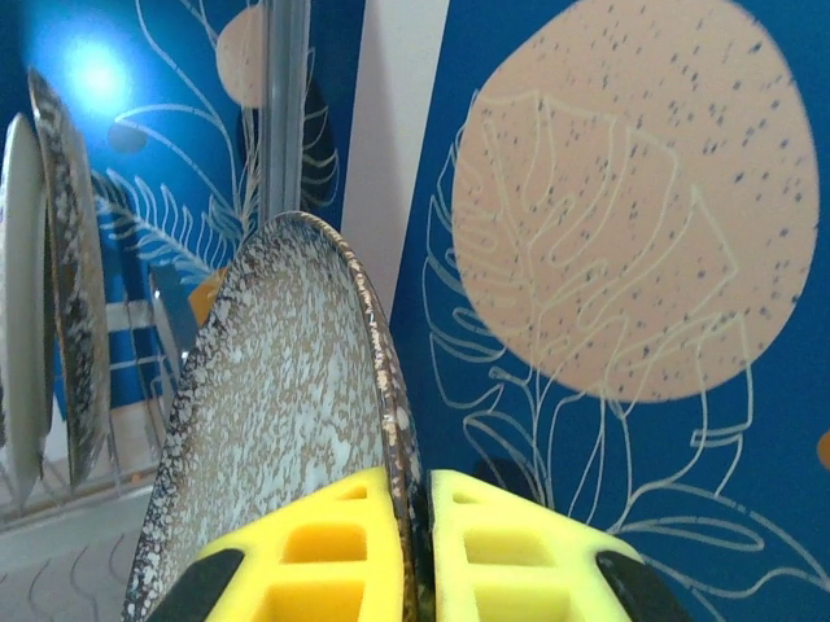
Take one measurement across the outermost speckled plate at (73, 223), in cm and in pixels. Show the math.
Real span ≈ 20.8 cm
Edge pixels: (56, 94), (95, 459)
Span in the image = √((95 − 56)² + (459 − 94)²) = 367 px
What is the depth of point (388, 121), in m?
0.443
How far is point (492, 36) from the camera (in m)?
0.335
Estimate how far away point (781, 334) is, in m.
0.230
